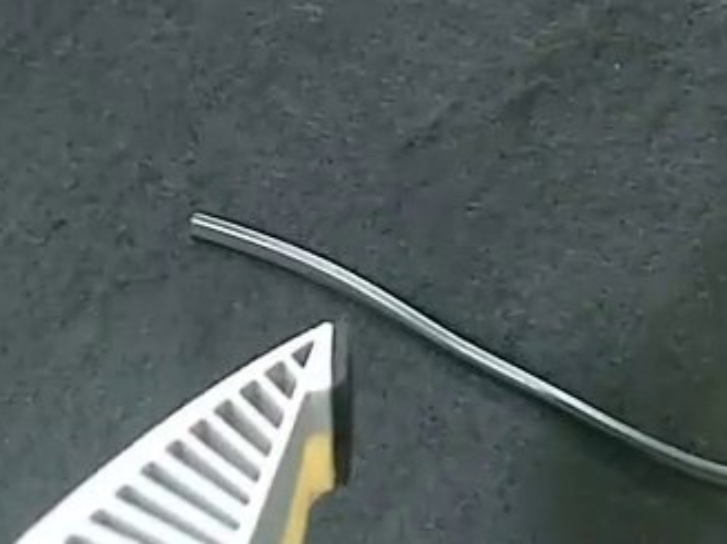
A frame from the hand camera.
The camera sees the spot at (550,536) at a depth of 17.0 centimetres.
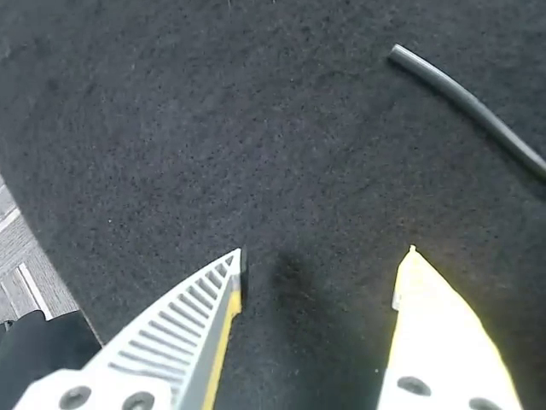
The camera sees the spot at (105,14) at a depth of 16.1 centimetres.
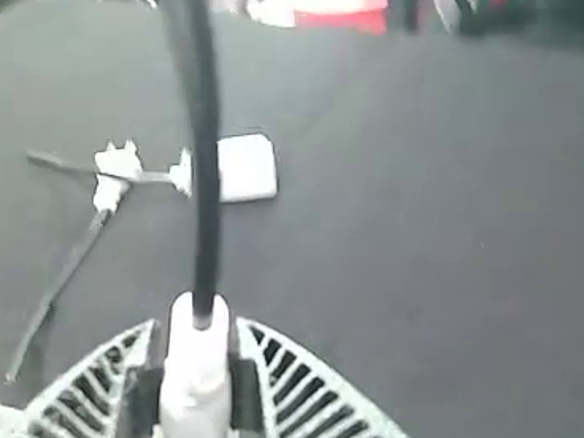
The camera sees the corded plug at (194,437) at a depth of 11.8 centimetres.
